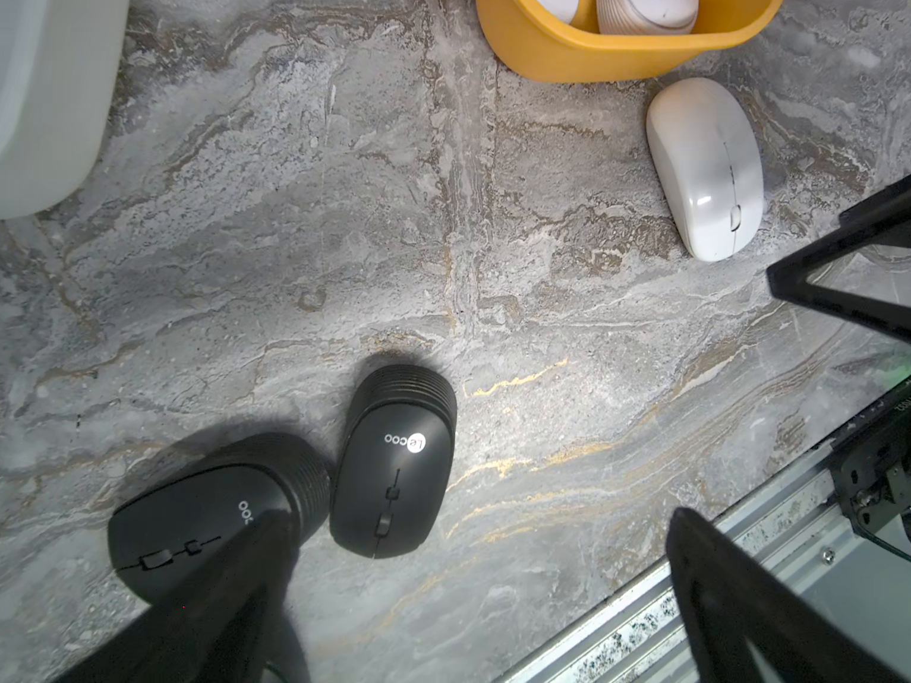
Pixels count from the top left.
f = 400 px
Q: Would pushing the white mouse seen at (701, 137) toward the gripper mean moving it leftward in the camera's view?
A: yes
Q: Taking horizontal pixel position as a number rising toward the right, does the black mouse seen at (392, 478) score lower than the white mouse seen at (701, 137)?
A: yes
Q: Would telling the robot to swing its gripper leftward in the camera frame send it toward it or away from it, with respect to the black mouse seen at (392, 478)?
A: toward it
